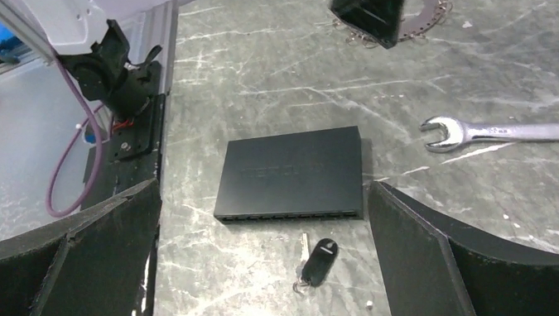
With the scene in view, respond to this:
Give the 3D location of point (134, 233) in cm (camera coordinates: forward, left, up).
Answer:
(12.4, 5.0, -2.6)

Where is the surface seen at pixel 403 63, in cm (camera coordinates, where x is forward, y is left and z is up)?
(45.1, -15.8, 12.0)

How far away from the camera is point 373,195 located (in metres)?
0.14

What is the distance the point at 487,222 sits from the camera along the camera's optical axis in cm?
32.5

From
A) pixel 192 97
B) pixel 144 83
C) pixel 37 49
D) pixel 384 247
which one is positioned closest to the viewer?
pixel 384 247

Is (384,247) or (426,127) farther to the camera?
(426,127)

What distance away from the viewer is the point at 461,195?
1.129ft

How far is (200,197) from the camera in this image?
17.58 inches

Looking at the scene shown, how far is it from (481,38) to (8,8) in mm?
796

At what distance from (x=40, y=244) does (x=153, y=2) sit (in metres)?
0.78

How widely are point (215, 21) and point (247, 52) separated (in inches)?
5.24

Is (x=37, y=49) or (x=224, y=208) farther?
(x=37, y=49)

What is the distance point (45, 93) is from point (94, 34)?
1.188 feet

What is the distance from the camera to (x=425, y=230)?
9.3 cm

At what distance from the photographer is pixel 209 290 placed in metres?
0.38

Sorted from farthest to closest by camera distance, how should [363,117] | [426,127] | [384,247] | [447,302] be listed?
[363,117]
[426,127]
[384,247]
[447,302]

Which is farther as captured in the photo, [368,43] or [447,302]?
[368,43]

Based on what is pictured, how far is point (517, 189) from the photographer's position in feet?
1.08

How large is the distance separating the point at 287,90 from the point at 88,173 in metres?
0.32

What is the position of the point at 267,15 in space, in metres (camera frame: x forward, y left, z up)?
(0.603, 0.021, 0.244)

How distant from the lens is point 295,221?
0.39 m

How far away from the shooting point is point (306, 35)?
54.0cm

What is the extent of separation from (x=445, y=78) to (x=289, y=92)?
19.6cm
